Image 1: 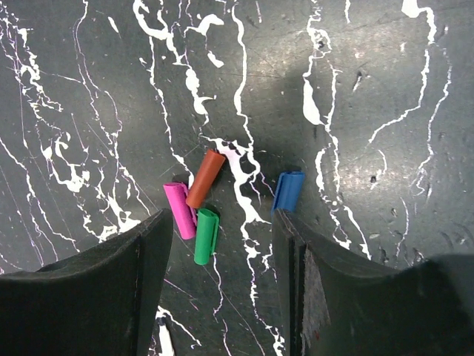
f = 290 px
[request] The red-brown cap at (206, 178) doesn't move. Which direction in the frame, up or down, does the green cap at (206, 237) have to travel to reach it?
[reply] up
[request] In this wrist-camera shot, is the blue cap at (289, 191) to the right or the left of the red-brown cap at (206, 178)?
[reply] right
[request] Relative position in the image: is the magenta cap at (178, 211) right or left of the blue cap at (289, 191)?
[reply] left
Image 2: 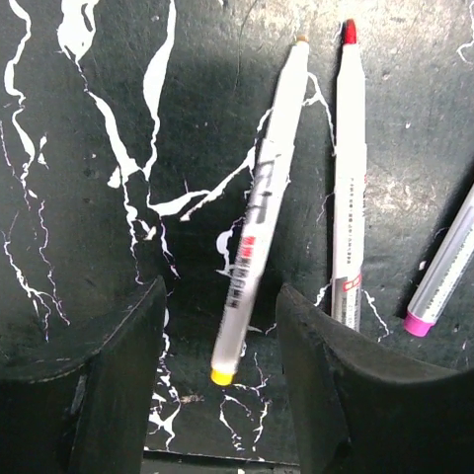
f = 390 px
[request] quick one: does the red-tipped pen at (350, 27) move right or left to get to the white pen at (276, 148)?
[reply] left
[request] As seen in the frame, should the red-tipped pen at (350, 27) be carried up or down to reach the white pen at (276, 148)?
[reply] down
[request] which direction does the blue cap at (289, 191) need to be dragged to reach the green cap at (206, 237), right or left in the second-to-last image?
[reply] left
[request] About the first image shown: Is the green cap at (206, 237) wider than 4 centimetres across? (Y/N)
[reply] N
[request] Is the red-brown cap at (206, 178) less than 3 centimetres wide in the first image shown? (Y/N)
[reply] Y
